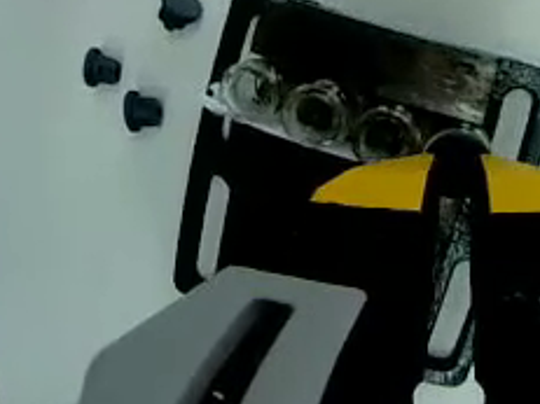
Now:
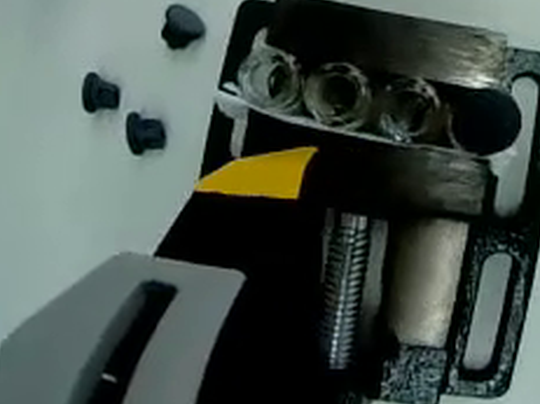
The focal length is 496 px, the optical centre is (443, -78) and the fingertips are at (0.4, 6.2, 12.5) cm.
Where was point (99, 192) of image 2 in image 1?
[100, 166]
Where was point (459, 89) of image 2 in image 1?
[439, 118]
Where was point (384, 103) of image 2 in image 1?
[362, 128]
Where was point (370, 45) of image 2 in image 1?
[354, 65]
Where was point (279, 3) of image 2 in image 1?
[269, 3]
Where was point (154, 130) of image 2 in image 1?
[150, 109]
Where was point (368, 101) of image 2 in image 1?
[345, 124]
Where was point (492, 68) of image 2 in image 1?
[476, 99]
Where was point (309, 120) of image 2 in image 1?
[289, 134]
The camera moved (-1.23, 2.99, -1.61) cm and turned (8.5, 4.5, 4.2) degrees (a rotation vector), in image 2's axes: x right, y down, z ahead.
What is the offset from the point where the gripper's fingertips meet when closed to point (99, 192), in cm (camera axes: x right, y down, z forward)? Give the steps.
In image 1: (100, 166)
Lens distortion: too large to triangulate
Depth by eye ≈ 16.0 cm
Right of the camera ≈ -15.7 cm
Down from the camera ≈ 12.3 cm
Offset = (right, down, depth) - fingertips = (-15.7, 12.3, 16.0) - (0.4, 6.2, 12.5) = (-16.1, 6.1, 3.5) cm
Would the fingertips close on that exact spot? no
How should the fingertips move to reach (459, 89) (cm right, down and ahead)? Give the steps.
In image 1: (439, 118)
Lens distortion: noticeable, but triangulation still works here
With the camera's turn undone = (439, 118) rotated by (-8.5, -4.5, -4.2) degrees = (416, 211)
Parallax in y = 211 - 89 = 122 px
Pixels from centre = 211 - (-78) = 289 px
Depth = (focal length · move down - pixels from centre · move ahead) / parallax = (496 · 2.99 - 289 · (-1.61)) / 122 = (1483.04 - (-465.29)) / 122 = 1948.33 / 122 = 16.0 cm
Right of the camera ≈ 0.5 cm
Down from the camera ≈ 5.6 cm
Offset = (right, down, depth) - fingertips = (0.5, 5.6, 16.0) - (0.4, 6.2, 12.5) = (0.1, -0.6, 3.5) cm
Would the fingertips close on that exact spot? no
